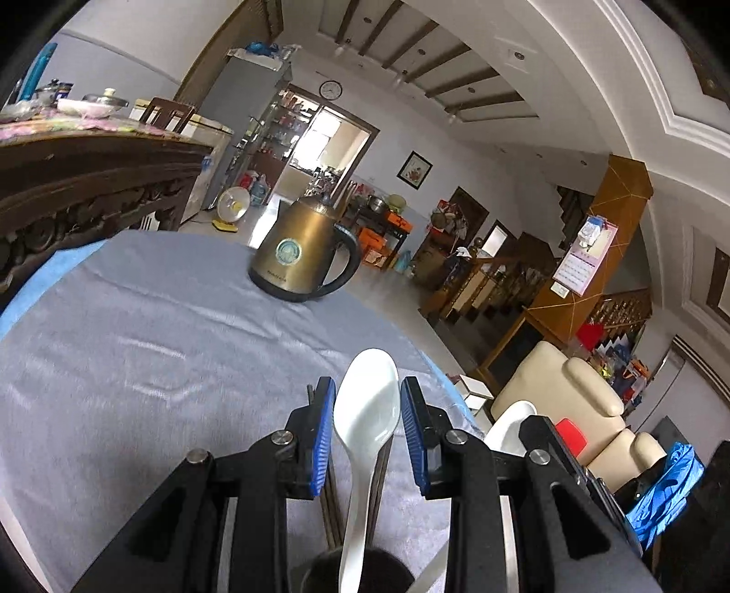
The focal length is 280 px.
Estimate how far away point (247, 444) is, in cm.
25.2
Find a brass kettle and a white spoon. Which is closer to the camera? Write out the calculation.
Brass kettle: at (290, 266), depth ≈ 53.6 cm
White spoon: at (368, 398), depth ≈ 12.7 cm
Comparison: 12.7 < 53.6
Closer: white spoon
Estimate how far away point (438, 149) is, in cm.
419.7
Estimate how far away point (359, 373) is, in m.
0.131
